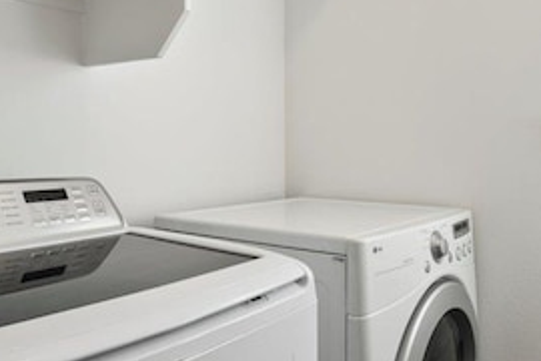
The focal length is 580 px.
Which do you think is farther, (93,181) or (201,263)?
(93,181)

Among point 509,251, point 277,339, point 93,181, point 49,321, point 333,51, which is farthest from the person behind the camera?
point 333,51

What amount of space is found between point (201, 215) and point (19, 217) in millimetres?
583

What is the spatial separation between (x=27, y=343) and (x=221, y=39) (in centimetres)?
153

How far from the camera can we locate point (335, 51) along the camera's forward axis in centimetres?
214

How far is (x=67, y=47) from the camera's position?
5.26ft

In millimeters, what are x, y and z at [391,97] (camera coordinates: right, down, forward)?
(435, -298, 1999)

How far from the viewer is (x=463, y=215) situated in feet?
5.73

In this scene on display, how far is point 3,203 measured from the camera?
4.13 ft

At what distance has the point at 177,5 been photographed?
1365 mm

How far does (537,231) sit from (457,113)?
447 millimetres

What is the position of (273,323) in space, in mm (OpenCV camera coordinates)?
(9, 227, 940)

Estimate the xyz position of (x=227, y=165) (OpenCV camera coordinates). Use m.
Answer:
(-0.15, -0.06, 2.08)

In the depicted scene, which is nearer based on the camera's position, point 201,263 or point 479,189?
point 201,263

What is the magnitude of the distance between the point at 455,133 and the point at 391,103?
0.86ft

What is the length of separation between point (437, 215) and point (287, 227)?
49 cm

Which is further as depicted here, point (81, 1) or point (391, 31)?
point (391, 31)

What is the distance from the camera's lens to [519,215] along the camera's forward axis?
1736 millimetres

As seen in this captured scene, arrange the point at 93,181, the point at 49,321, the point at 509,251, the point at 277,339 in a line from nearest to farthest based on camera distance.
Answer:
the point at 49,321, the point at 277,339, the point at 93,181, the point at 509,251

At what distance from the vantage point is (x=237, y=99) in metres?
2.12

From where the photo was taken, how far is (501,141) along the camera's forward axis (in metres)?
1.75

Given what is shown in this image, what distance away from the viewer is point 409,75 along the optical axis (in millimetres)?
1949

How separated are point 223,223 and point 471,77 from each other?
3.05ft
